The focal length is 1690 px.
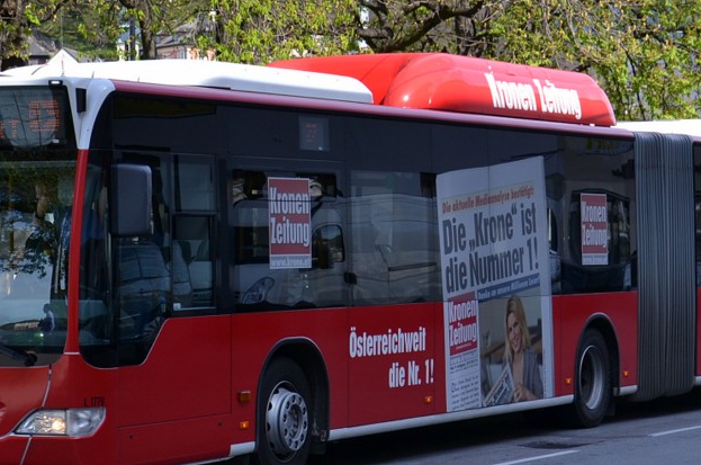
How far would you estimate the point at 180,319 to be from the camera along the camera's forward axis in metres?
11.1

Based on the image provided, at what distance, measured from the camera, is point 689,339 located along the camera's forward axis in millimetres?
18731

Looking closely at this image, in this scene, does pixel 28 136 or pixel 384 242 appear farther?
pixel 384 242

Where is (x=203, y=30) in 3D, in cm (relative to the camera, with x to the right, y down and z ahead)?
(-172, -235, 1970)

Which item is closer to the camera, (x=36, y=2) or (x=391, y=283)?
(x=391, y=283)

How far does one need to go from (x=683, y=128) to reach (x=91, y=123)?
10.8m

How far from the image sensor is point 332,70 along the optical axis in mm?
15255

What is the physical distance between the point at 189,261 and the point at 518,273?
5063 mm

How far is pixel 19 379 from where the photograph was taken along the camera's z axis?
10.4 metres

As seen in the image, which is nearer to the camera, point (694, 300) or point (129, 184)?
point (129, 184)

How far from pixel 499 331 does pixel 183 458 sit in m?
4.81

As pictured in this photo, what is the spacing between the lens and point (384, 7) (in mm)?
24237

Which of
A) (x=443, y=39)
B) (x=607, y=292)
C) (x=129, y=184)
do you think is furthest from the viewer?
(x=443, y=39)

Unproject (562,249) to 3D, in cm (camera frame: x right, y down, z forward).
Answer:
(203, 16, 1637)

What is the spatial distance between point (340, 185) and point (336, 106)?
618 millimetres

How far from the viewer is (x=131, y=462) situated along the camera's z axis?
419 inches

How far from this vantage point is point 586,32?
78.8 feet

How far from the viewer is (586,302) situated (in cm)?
1672

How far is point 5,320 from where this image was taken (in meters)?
10.5

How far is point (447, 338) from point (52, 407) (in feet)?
15.9

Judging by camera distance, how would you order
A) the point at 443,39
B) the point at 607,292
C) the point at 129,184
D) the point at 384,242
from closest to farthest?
1. the point at 129,184
2. the point at 384,242
3. the point at 607,292
4. the point at 443,39

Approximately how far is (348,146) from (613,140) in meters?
5.07

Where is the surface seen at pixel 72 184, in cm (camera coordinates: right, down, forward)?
(-173, -30, 1047)
